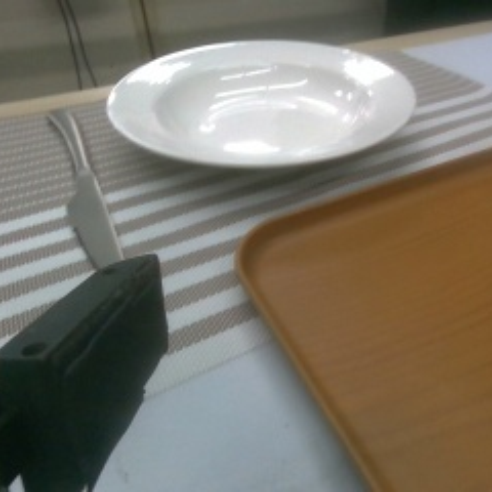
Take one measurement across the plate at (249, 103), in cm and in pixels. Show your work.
True size: about 20.3 cm
Opposite edges: (107, 104), (415, 104)
Apparent size = 415 - 107 = 308 px
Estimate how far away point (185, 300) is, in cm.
20.8
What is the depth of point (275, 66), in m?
0.375
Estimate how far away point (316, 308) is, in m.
0.201
